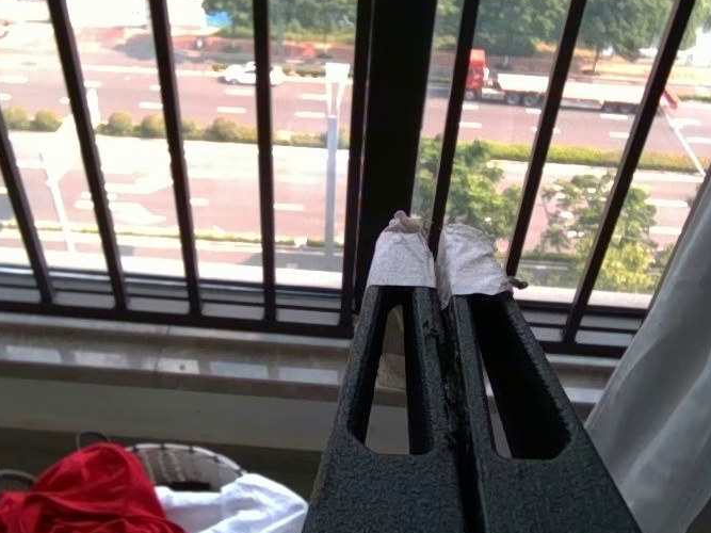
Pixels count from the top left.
[INFO] distance from camera to pixel column 279, row 385: 116.7cm
[INFO] depth order the laundry basket at column 189, row 466 vs pixel column 279, row 449 - farther: Pixel column 279, row 449
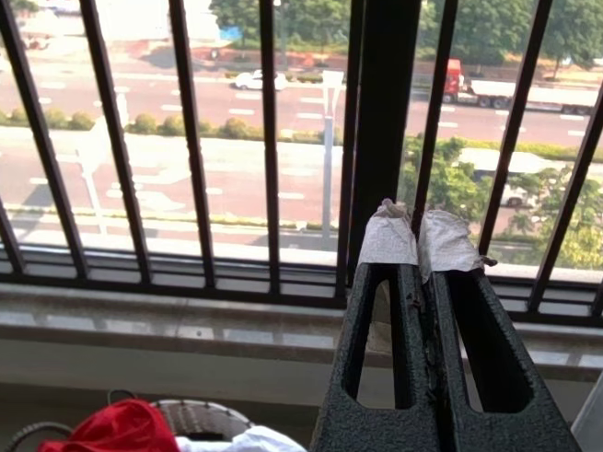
[INFO] distance from camera to pixel column 307, row 287: 120.0cm
[INFO] depth order pixel column 191, row 63 vs pixel column 178, row 219 - farther: Pixel column 178, row 219
